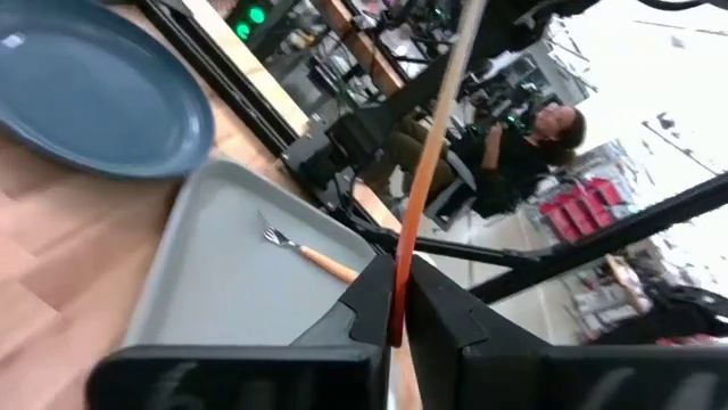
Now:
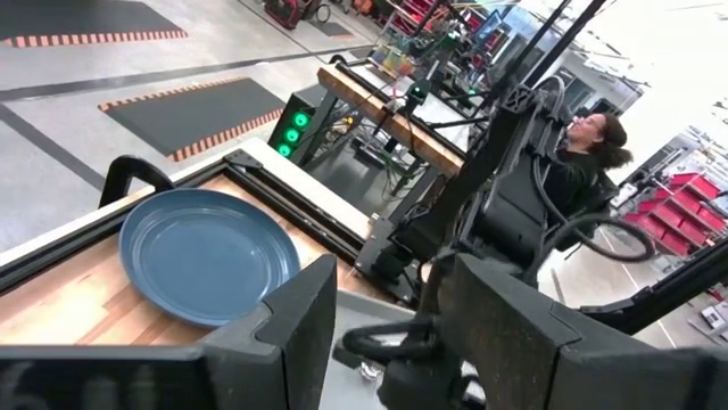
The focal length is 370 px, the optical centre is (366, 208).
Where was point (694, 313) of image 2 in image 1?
[569, 297]
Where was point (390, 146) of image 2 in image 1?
[348, 76]
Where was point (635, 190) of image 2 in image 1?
[556, 184]
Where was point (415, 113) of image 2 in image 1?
[383, 39]
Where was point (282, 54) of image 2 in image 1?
out of view
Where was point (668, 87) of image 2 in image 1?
[612, 96]
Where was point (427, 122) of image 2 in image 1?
[392, 52]
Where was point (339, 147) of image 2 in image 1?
[294, 62]
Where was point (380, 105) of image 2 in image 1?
[347, 16]
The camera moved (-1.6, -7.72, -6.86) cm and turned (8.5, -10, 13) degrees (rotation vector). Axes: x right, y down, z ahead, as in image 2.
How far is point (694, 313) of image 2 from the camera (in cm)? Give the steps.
In image 1: (569, 297)
Lens distortion: small
Corrected for the turn = (569, 297) rotated by (-8.5, 10, -13) degrees = (699, 308)
Disparity in x = 699 - 694 = 5 px, too small to triangulate
Depth ≈ 481.3 cm
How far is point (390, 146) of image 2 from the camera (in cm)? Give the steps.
In image 1: (348, 76)
Lens distortion: small
Corrected for the turn = (348, 76) rotated by (-8.5, 10, -13) degrees = (390, 135)
Disparity in y = 135 - 146 = -11 px
Pixels from centre = 135 - 208 = -73 px
Depth = (focal length × move down - pixels from centre × move ahead) / disparity = (370 × (-7.72) - (-73) × (-6.86)) / (-11) = (-2856.4 - 500.78) / (-11) = -3357.18 / (-11) = 305.2 cm
